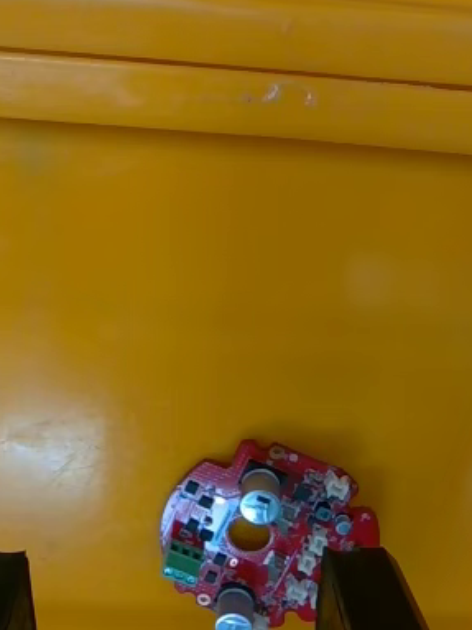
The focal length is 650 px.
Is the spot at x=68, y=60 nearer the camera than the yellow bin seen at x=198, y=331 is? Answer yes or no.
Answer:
yes
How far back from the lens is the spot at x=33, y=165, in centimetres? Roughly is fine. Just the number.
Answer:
21
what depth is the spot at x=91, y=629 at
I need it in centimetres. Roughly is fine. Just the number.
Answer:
31
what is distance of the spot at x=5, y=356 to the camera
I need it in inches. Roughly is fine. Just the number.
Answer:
10
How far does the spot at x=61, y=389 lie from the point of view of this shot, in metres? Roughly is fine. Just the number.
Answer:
0.25
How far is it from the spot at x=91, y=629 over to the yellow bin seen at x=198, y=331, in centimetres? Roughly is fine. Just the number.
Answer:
17
